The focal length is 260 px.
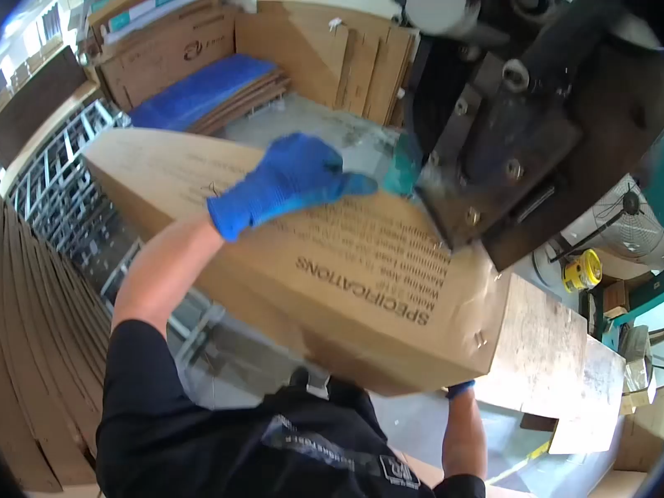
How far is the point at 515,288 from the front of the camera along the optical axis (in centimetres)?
130.9

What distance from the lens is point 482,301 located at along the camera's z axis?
225 millimetres

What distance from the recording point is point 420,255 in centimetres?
24.6

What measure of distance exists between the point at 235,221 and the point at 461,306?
238 millimetres

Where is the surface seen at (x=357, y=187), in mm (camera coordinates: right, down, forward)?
(26, -62, 251)

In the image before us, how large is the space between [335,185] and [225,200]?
0.110 metres

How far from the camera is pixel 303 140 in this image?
0.242m

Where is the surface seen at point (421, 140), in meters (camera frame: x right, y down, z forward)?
(0.088, -0.106, 0.224)

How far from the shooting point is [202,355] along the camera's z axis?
3.667ft

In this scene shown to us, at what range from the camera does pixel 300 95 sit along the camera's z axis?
2081 millimetres

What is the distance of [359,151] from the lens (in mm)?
2027

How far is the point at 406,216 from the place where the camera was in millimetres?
258

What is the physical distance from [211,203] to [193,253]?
5.9 centimetres

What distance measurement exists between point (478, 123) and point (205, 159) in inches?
13.40

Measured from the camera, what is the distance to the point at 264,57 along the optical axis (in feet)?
5.832

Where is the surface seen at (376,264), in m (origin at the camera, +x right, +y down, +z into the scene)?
(0.044, 0.015, 0.249)
